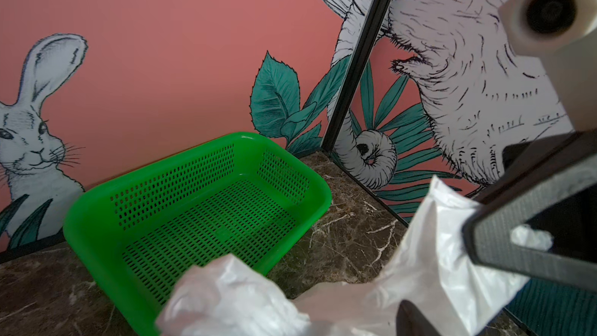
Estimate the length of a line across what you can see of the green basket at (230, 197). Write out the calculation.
Actual span ≈ 37.4 cm
Opposite edges: (96, 282), (295, 158)
Apparent span = √((295 − 96)² + (282 − 158)²) = 234 px
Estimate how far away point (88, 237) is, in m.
0.34
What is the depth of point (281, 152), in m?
0.57
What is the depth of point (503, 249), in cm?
9.4
